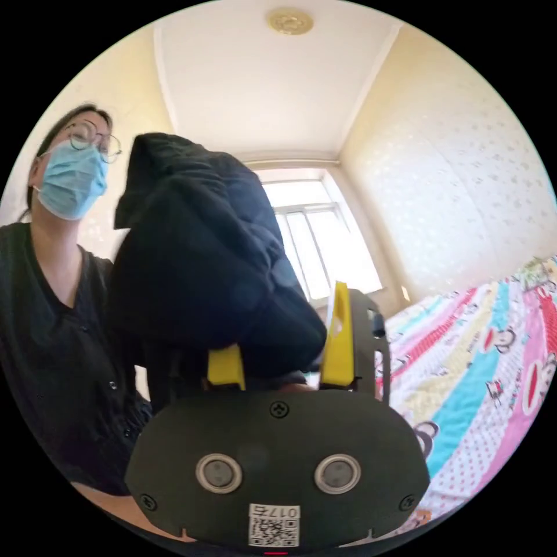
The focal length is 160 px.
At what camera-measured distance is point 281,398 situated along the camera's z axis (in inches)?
1.81

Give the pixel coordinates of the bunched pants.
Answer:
[202, 255]

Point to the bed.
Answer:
(481, 371)

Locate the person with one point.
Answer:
(52, 278)

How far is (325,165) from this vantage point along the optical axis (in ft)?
7.646

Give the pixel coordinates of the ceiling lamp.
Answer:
[289, 21]

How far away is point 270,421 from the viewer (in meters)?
0.040
